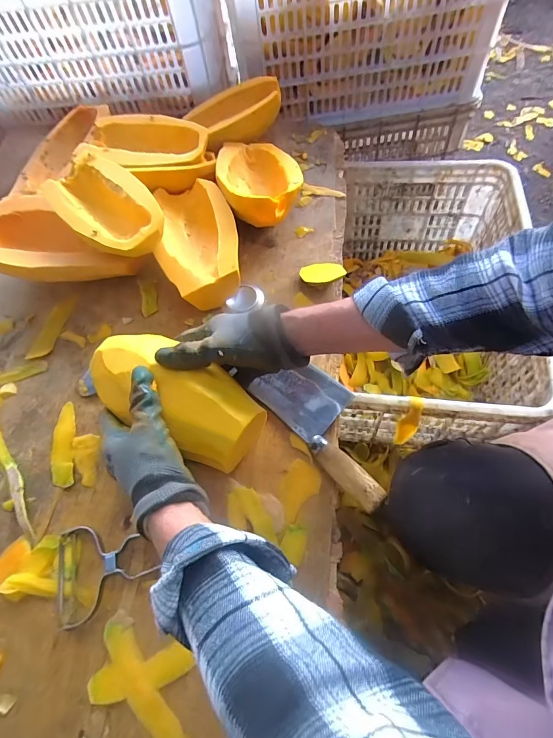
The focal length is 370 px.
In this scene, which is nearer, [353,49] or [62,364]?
[62,364]

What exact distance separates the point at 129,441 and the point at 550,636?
309mm

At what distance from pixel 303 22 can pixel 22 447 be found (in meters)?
0.846

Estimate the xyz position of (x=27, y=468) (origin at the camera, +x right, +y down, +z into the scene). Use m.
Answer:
(-0.301, 0.121, 0.453)

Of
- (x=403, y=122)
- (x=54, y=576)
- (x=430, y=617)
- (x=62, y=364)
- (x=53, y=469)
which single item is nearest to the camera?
(x=54, y=576)

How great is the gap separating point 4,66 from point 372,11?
0.709m

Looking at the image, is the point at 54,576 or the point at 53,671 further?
the point at 54,576

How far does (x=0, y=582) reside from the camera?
38.5 centimetres

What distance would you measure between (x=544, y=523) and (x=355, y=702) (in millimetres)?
203

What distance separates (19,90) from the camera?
760 mm

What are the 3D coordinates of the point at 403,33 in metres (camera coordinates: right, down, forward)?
(0.240, -0.634, 0.709)

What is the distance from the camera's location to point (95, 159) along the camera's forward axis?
54.6 cm

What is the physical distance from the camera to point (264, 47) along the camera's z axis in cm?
70.6

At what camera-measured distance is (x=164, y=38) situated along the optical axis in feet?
2.246

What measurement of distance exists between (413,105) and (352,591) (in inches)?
39.12

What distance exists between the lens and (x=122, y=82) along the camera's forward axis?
2.469 feet

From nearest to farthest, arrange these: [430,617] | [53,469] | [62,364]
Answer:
[53,469] → [62,364] → [430,617]

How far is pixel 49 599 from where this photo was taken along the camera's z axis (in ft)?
1.246

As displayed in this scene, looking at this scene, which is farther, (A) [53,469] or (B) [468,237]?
(B) [468,237]

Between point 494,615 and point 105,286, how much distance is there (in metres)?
0.644

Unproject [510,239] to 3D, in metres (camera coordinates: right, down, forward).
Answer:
(0.191, -0.105, 0.306)

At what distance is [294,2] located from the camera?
0.660 m

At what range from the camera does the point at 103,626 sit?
0.367 metres
